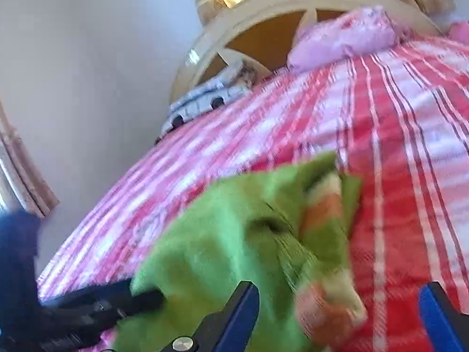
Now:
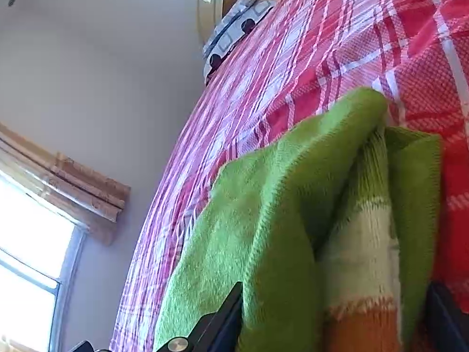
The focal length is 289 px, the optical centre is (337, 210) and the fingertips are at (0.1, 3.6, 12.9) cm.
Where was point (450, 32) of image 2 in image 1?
[379, 138]
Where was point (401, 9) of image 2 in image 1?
[355, 125]
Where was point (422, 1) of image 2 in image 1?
[368, 122]
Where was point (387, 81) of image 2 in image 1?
[339, 155]
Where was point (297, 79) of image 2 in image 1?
[277, 149]
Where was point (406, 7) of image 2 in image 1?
[358, 124]
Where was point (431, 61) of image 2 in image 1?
[364, 149]
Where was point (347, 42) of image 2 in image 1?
[317, 135]
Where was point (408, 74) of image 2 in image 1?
[350, 154]
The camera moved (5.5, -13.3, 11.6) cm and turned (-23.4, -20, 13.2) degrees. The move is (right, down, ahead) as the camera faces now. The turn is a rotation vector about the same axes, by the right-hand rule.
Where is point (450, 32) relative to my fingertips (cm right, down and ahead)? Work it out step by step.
In image 1: (379, 138)
Lens distortion: too large to triangulate
Depth by eye ~ 14.0 cm
Right of the camera ~ 6.8 cm
Down from the camera ~ -10.7 cm
From the fingertips = (right, down, depth) - fingertips = (6.8, -10.7, 14.0) - (0.1, 3.6, 12.9) = (6.7, -14.3, 1.1) cm
Would the fingertips close on that exact spot? no
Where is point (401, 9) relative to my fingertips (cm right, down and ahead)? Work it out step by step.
In image 1: (355, 125)
Lens distortion: too large to triangulate
Depth by eye ~ 20.2 cm
Right of the camera ~ 5.5 cm
Down from the camera ~ -17.5 cm
From the fingertips = (right, down, depth) - fingertips = (5.5, -17.5, 20.2) - (0.1, 3.6, 12.9) = (5.4, -21.1, 7.3) cm
Would the fingertips close on that exact spot? no
